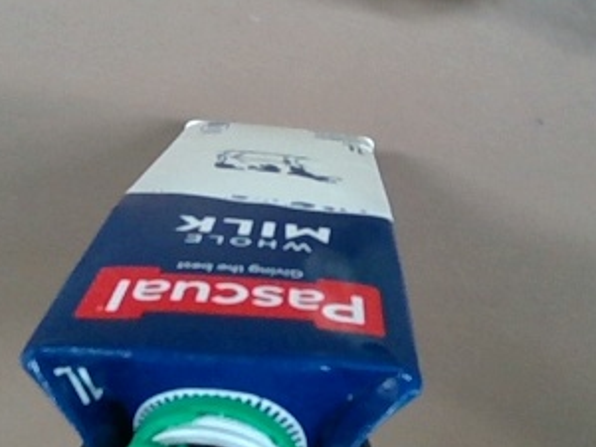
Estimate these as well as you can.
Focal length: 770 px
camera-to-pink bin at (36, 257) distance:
not in the image
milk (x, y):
(252, 293)
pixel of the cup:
no cup in view
